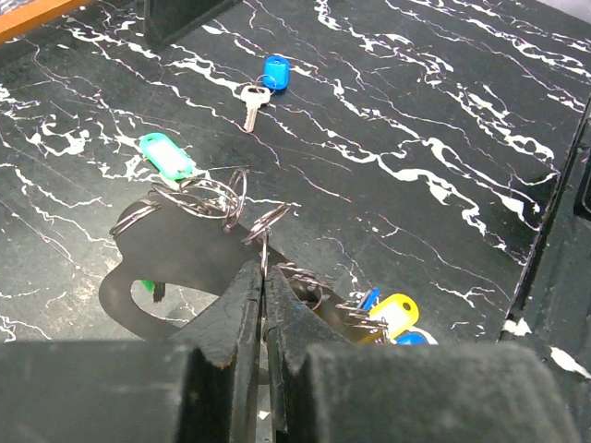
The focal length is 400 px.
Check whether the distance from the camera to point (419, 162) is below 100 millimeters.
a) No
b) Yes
a) No
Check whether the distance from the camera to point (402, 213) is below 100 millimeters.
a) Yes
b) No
b) No
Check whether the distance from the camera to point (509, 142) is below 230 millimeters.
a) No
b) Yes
a) No
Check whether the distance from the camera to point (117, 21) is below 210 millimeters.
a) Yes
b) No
b) No
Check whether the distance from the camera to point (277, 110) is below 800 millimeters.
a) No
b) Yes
b) Yes
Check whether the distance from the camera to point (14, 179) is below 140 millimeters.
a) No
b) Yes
a) No
